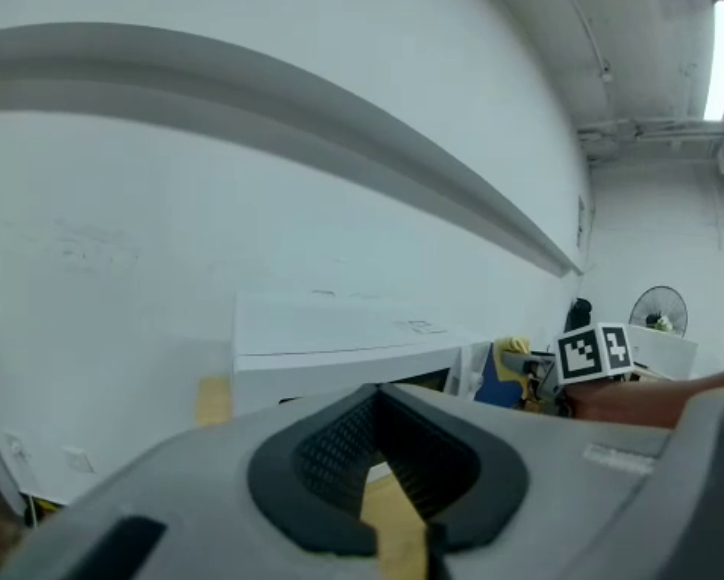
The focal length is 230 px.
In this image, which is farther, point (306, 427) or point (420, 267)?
point (420, 267)

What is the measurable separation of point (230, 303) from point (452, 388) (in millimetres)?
535

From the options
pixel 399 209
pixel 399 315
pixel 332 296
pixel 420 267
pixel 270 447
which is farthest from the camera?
pixel 420 267

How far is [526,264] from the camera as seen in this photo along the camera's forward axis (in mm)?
1402

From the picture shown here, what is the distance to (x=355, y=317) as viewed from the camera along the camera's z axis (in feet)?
1.399

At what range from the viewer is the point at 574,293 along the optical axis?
7.691 ft

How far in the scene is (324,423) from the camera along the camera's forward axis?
77 mm

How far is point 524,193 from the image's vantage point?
0.918 m

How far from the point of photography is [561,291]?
80.76 inches

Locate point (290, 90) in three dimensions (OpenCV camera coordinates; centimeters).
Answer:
(-18.5, -49.4, 43.8)

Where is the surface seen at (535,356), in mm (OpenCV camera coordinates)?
(256, 103, 284)

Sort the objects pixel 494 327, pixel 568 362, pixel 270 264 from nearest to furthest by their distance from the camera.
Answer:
pixel 568 362 < pixel 270 264 < pixel 494 327

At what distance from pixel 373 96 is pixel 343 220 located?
0.350 m

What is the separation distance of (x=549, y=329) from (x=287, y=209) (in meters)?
2.651

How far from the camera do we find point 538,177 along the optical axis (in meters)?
1.003

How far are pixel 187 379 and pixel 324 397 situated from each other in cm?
63.1

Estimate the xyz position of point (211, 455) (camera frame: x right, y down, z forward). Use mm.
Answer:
(-45, 50, 54)

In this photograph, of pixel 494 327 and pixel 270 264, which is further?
pixel 494 327

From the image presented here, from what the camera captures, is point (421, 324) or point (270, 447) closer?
point (270, 447)

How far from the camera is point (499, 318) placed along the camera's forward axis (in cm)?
128.1

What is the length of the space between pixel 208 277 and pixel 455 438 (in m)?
0.605

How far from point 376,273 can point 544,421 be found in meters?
0.701

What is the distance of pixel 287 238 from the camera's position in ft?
1.931
